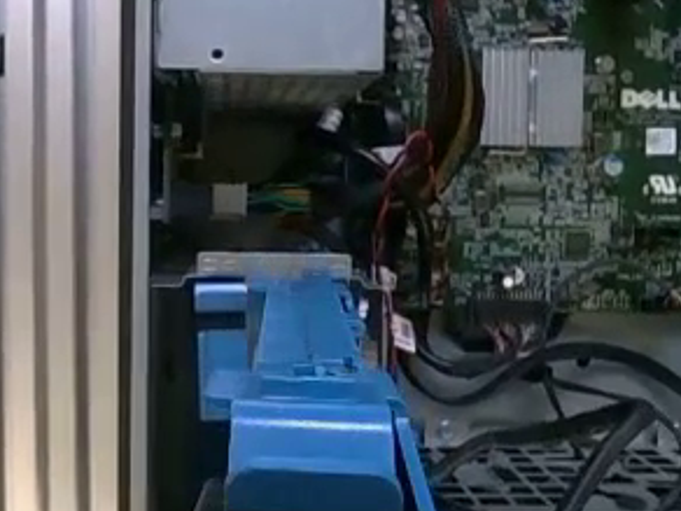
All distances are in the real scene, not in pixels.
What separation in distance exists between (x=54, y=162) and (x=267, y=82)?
0.167 m

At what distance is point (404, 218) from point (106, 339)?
14.4cm

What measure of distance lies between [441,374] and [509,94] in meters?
0.125

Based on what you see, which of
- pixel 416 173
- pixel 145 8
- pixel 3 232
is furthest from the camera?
pixel 3 232

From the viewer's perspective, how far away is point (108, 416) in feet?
1.345

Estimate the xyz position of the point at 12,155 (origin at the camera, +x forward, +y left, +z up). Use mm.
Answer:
(400, 147, 45)

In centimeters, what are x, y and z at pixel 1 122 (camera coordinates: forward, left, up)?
(40.0, 15.3, 6.0)

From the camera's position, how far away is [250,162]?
39.3cm

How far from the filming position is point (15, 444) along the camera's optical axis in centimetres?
40.5

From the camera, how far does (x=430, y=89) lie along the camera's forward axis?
1.153 feet

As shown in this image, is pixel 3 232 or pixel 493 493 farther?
pixel 3 232

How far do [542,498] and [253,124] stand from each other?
18.6 cm

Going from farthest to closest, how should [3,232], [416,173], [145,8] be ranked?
[3,232] → [416,173] → [145,8]

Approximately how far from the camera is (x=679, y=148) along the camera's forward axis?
42.0 cm

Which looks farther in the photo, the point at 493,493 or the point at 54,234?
the point at 54,234

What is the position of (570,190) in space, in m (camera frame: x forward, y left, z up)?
(0.414, -0.098, 0.029)

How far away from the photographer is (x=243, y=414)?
11.3cm

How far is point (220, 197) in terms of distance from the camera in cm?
30.8

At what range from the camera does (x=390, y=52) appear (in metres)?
0.399

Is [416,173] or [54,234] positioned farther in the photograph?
[54,234]

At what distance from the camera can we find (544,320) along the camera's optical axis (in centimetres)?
41.4

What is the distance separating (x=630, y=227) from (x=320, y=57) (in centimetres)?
21.7

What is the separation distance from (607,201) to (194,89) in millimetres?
209
